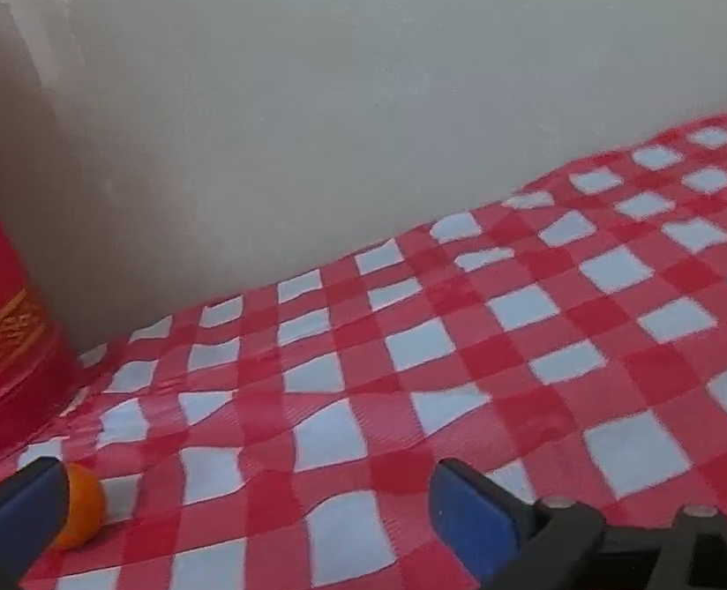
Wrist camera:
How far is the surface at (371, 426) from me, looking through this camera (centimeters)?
24.9 cm or so.
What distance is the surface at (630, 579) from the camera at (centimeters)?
It's roughly 8.6 cm from the lens.
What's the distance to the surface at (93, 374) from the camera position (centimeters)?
Close to 37.8 cm.
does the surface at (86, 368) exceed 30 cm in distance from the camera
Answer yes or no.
yes
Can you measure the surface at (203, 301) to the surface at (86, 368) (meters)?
Somewhere around 0.094 m.
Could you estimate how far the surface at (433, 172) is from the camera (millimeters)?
Maybe 434 mm.
